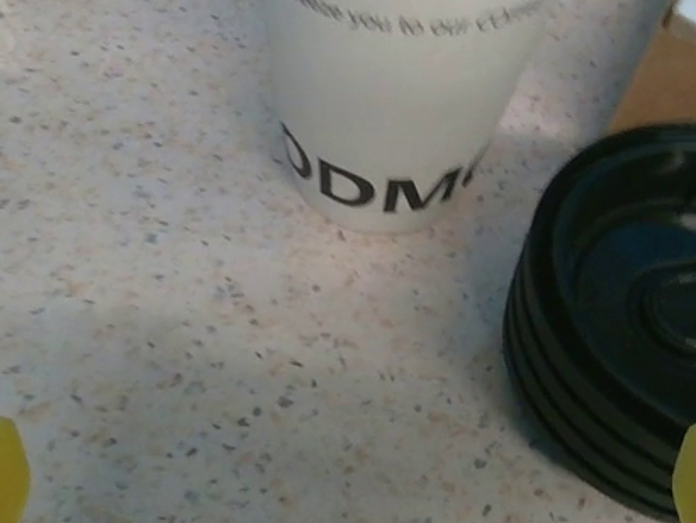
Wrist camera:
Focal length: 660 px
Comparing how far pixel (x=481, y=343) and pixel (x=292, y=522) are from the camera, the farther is pixel (x=481, y=343).
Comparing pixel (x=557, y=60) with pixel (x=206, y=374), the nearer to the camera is pixel (x=206, y=374).
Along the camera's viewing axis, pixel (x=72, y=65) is 0.252 metres out.
